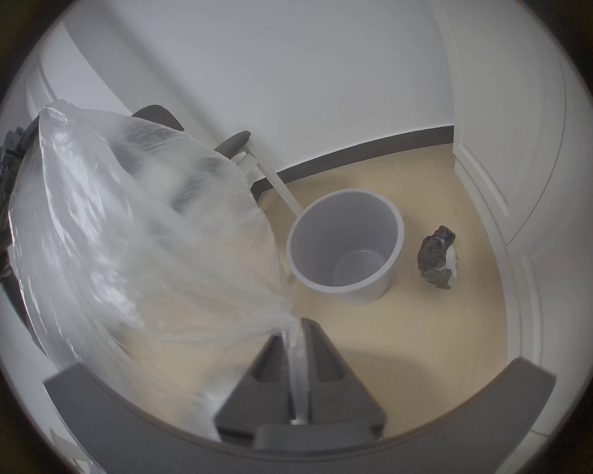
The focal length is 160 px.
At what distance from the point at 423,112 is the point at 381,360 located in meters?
0.91

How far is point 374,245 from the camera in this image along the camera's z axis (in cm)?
43.8

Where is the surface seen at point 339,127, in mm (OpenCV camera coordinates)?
(192, -501, 628)

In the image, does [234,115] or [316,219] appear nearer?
[316,219]

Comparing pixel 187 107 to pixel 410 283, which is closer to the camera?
pixel 410 283

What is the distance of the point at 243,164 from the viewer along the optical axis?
0.39 metres

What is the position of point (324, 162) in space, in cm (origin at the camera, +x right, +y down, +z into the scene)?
(14.2, -40.2, 80.0)

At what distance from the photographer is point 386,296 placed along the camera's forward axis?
388 millimetres

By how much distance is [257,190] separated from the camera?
1.03m

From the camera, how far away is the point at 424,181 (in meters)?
0.50

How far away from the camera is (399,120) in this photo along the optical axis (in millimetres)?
520

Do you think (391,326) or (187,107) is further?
(187,107)

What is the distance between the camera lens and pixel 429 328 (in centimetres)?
28.7

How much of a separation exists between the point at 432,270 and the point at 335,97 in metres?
0.70

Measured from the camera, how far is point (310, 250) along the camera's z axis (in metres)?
0.40

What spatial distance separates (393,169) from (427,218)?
0.30 meters

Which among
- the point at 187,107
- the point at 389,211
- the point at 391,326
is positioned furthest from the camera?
the point at 187,107

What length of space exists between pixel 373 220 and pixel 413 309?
0.26 meters

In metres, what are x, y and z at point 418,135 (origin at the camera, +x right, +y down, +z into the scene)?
(0.552, -0.467, 0.539)

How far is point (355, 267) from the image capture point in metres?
0.47

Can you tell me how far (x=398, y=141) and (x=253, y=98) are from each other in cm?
69.9

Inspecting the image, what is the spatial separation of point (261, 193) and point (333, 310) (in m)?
0.89

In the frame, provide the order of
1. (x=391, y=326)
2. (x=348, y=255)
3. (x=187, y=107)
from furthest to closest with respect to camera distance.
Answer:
1. (x=187, y=107)
2. (x=348, y=255)
3. (x=391, y=326)
